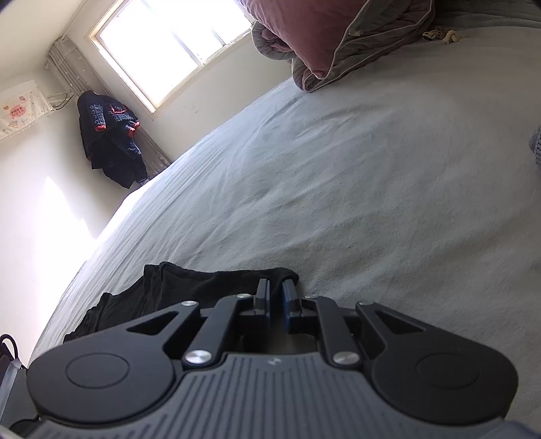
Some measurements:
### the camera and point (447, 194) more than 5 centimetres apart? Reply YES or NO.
YES

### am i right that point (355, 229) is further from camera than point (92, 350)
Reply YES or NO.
YES

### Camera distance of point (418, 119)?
19.2 centimetres

